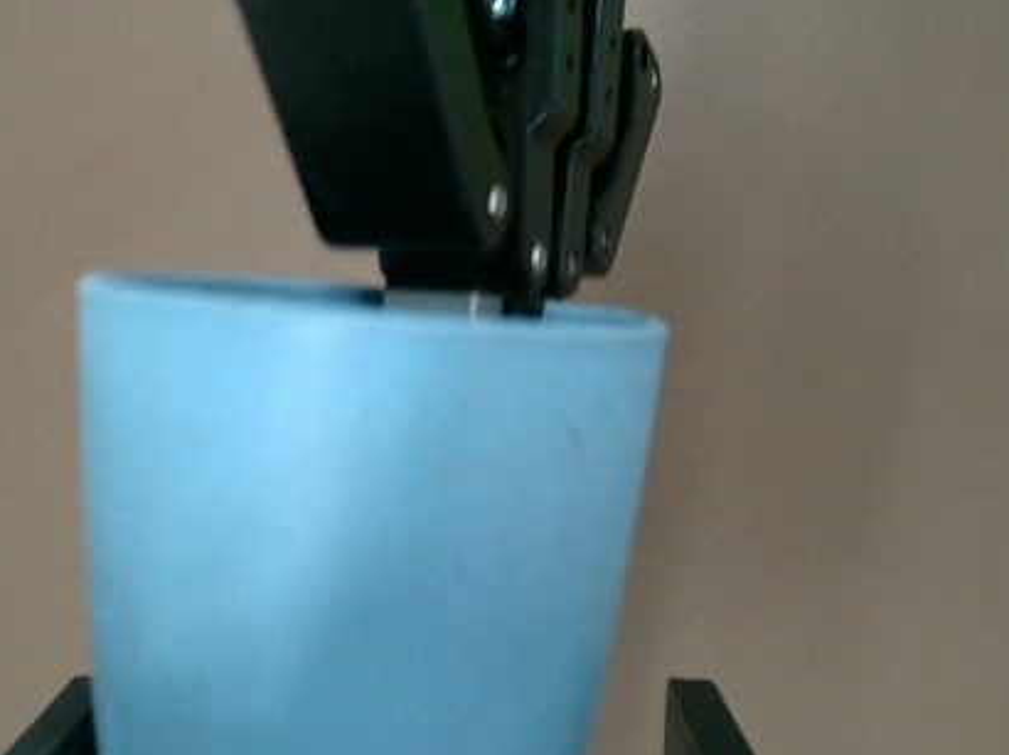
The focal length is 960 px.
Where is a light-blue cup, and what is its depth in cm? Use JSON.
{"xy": [362, 505], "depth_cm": 11.9}
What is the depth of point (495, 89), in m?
0.180
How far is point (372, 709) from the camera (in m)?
0.127
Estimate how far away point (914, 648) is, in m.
0.507
